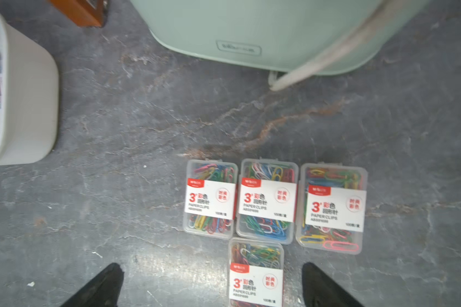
From fingertips to the toaster at (239, 28), what's the distance?
a. 10 centimeters b. 15 centimeters c. 5 centimeters d. 7 centimeters
b
